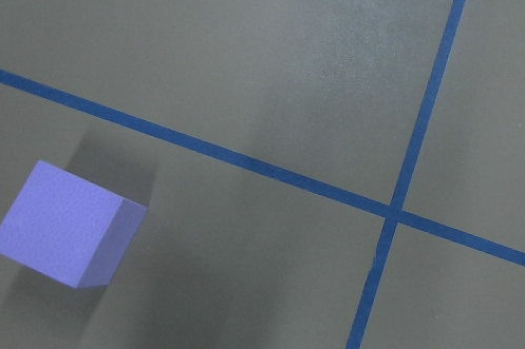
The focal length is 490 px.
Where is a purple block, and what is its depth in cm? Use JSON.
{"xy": [64, 224], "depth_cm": 30.5}
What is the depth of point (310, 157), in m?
0.388
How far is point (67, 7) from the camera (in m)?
0.399
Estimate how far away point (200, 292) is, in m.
0.359
